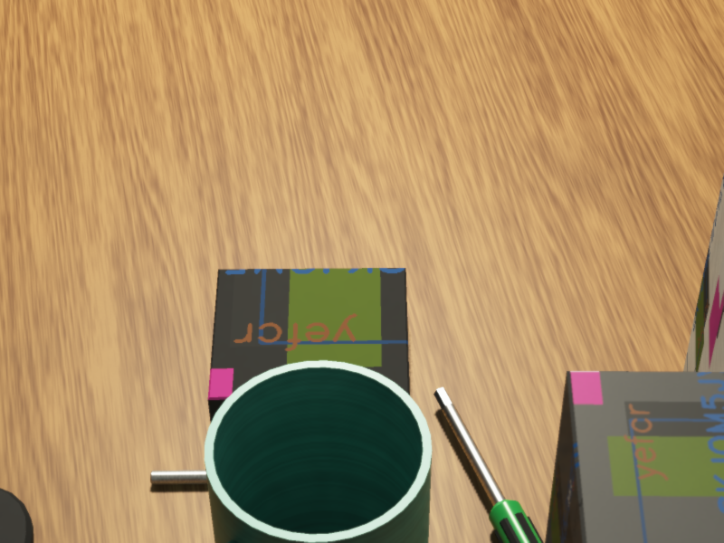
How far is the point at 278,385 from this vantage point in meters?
0.589

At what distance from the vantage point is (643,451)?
358 mm

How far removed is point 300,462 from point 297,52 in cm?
31.8

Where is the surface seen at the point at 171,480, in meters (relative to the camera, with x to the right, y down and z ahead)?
(-0.079, 0.086, 0.681)

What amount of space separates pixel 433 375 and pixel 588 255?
0.105 m

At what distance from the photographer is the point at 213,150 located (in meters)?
0.828

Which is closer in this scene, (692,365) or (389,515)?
(389,515)

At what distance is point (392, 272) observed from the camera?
0.731 meters

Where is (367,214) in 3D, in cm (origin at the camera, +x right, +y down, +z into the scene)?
(0.3, -2.7, 79.5)

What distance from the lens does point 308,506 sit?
0.647 m

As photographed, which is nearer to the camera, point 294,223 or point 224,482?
point 224,482

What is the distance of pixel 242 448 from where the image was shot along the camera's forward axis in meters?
0.598

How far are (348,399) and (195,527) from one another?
4.40 inches

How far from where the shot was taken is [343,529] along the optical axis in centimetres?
65.9

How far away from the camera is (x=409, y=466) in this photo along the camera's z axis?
23.51 inches

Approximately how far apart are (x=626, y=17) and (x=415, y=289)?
0.235 meters

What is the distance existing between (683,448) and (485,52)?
545 millimetres

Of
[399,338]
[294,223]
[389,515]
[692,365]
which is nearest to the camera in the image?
[389,515]

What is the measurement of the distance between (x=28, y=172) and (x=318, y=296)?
0.608 ft

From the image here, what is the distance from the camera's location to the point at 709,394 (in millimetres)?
369

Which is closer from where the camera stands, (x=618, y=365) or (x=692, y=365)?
(x=692, y=365)

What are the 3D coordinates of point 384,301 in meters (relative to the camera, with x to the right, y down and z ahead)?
(0.010, 0.013, 0.719)

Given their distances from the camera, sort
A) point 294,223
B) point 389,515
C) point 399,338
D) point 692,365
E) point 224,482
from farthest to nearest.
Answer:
point 294,223 → point 399,338 → point 692,365 → point 224,482 → point 389,515
